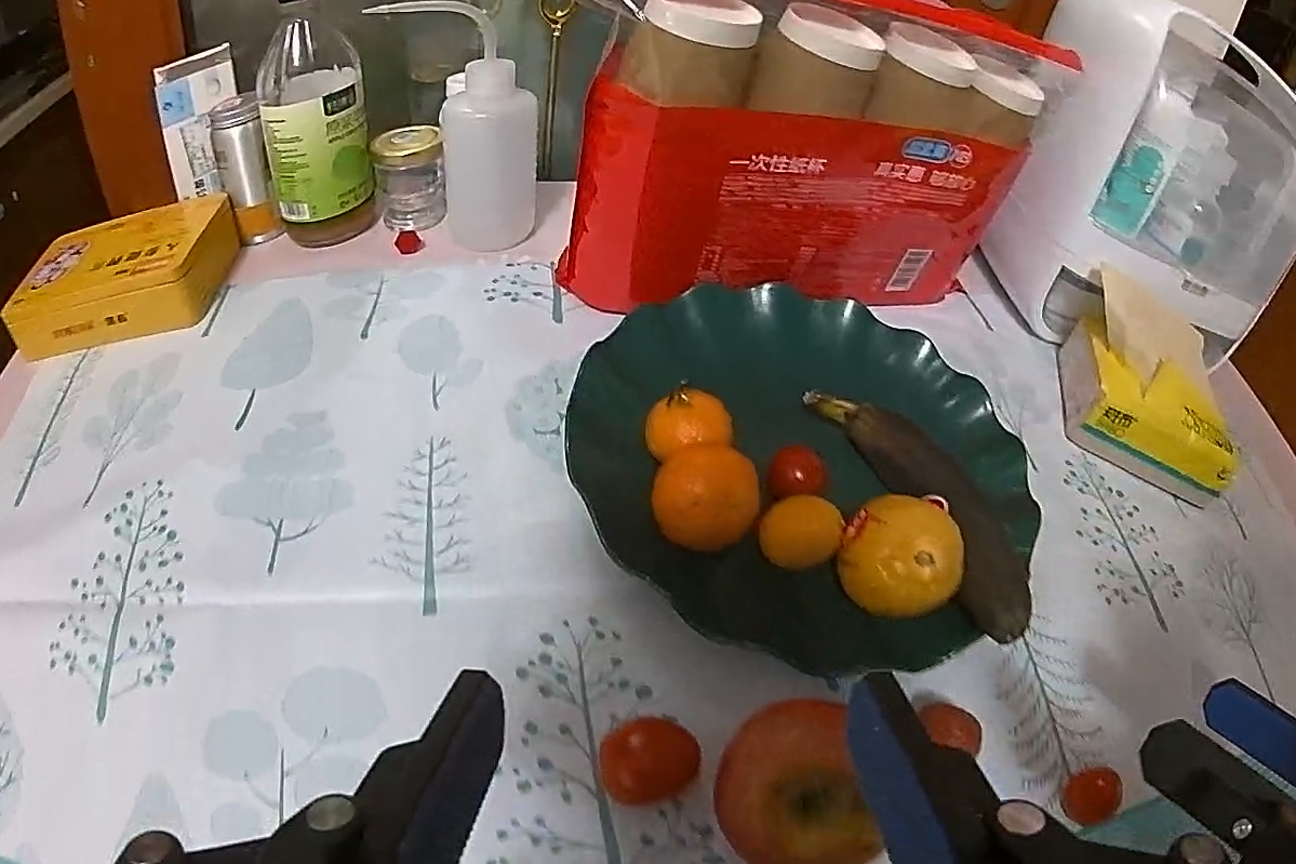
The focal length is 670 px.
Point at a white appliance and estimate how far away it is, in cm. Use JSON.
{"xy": [1180, 162], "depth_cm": 32.5}
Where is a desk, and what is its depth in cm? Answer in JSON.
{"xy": [240, 541], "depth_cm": 26.8}
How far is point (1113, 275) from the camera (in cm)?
35.7
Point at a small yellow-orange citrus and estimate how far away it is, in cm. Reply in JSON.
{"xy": [802, 530], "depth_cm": 27.4}
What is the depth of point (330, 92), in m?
0.33
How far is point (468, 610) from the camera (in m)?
0.27
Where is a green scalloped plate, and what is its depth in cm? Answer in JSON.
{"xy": [953, 389], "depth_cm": 36.4}
